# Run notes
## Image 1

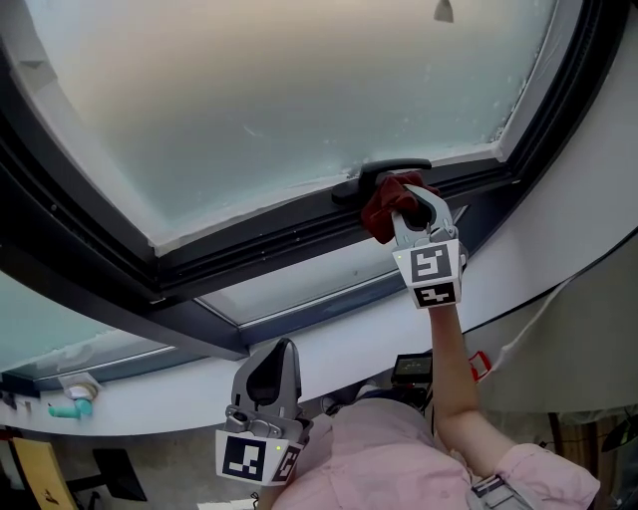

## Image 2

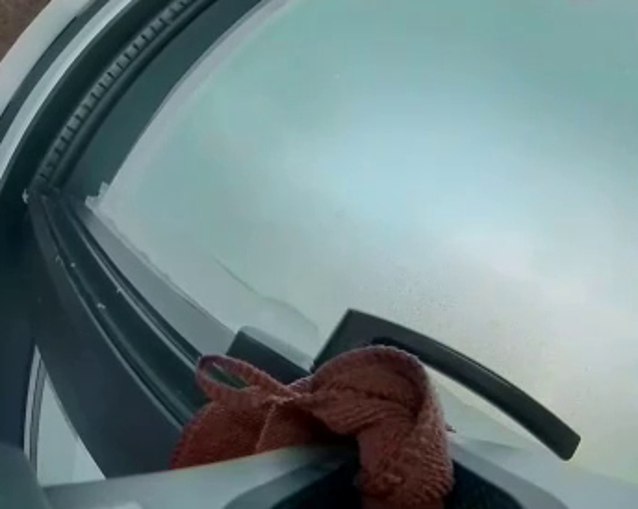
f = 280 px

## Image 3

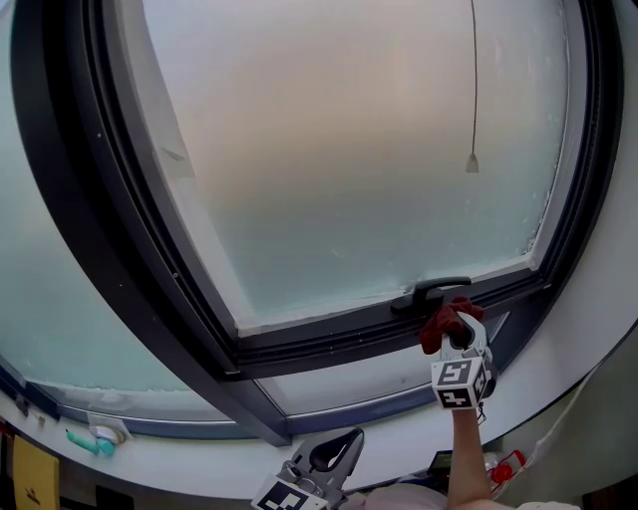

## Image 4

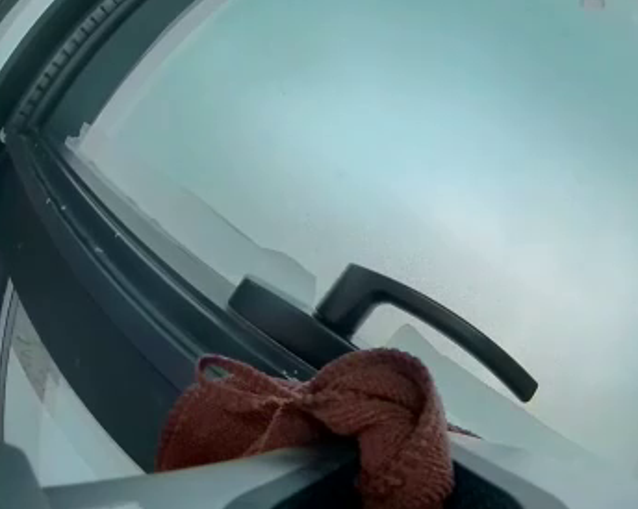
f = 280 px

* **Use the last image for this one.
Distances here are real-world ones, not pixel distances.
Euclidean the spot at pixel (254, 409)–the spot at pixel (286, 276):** 10.7 cm
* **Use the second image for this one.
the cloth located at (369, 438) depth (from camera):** 6.7 cm
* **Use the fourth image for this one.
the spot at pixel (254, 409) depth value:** 9.8 cm
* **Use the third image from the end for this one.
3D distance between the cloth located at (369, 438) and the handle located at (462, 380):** 5.7 cm
